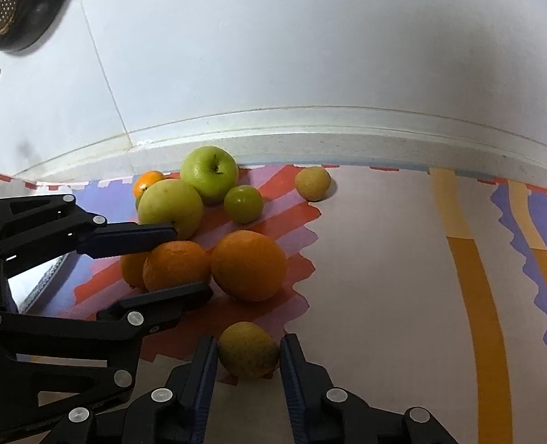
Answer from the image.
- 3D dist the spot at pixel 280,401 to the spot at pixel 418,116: 0.240 meters
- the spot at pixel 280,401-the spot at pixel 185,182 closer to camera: the spot at pixel 280,401
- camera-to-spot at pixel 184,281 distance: 0.144 meters
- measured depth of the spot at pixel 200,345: 0.098 meters
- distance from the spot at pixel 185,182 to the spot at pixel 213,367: 0.142 meters
